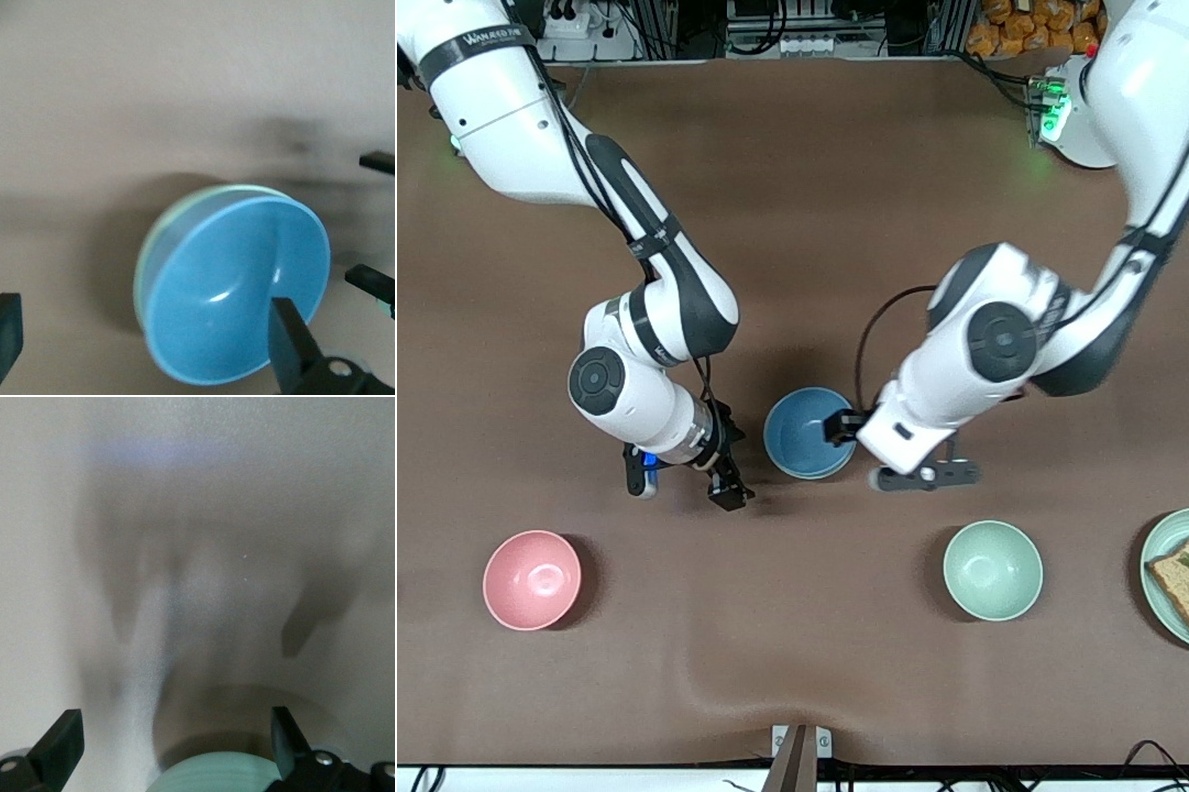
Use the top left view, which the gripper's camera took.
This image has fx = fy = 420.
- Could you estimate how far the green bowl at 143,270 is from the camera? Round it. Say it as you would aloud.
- ten inches
